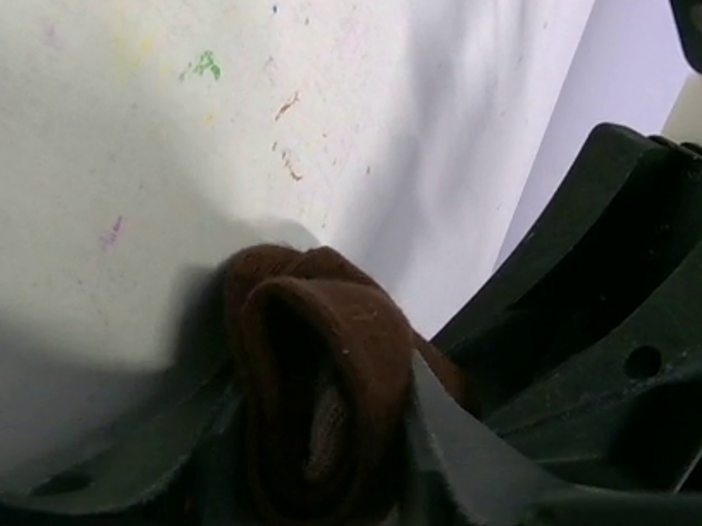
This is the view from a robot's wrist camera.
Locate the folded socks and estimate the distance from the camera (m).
column 327, row 349, 0.12 meters
